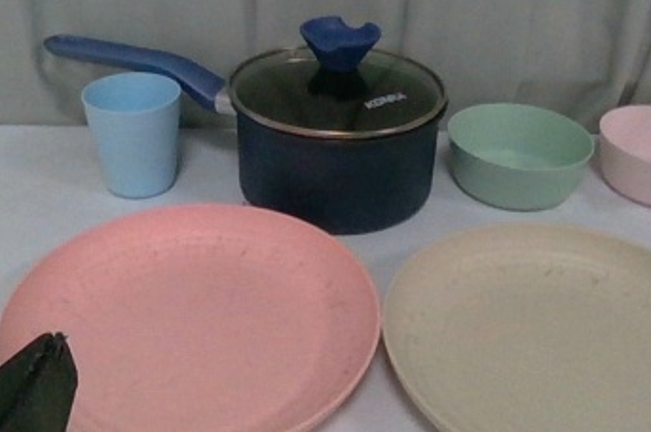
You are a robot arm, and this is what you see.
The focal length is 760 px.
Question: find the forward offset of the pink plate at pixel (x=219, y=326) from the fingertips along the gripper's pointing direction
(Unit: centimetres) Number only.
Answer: 29.6

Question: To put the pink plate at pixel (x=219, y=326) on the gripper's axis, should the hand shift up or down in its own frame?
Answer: down

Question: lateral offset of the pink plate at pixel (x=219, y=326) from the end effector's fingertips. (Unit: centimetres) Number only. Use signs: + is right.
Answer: -5.8

